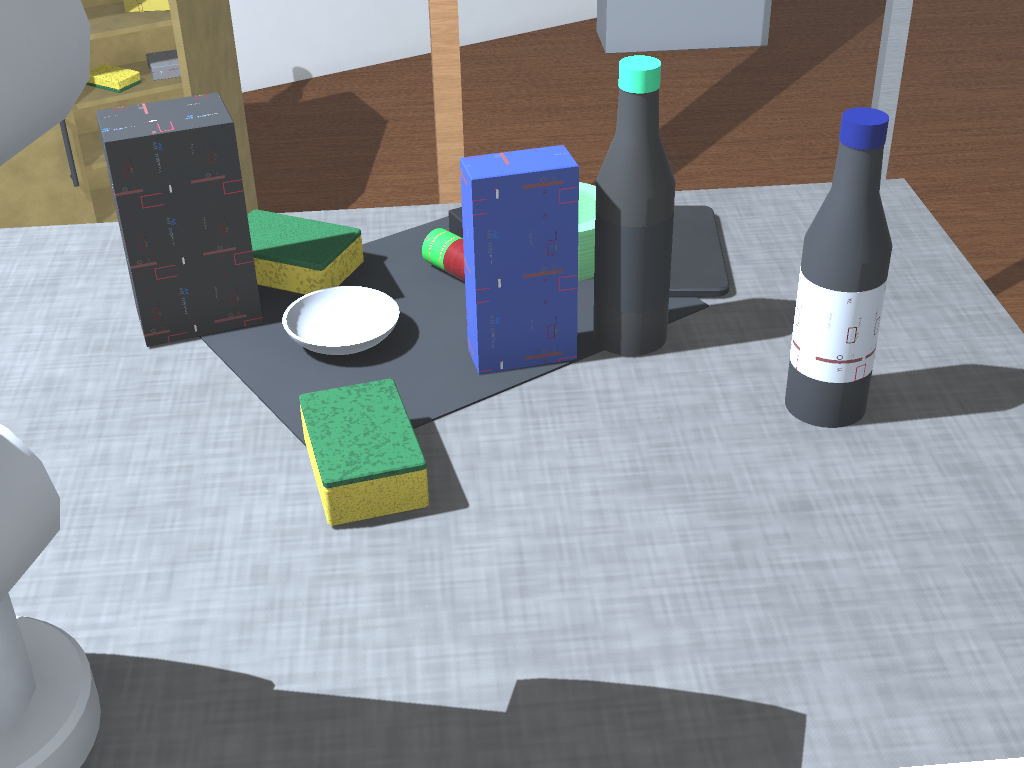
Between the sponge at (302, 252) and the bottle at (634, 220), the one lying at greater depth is the sponge.
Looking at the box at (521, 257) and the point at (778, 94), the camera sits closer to the box at (521, 257).
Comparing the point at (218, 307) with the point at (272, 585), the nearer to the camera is the point at (272, 585).
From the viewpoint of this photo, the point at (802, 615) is 81.0 cm away.
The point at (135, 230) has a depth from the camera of 101.9 cm.
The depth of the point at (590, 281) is 115.1 cm.
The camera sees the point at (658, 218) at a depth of 98.8 cm.
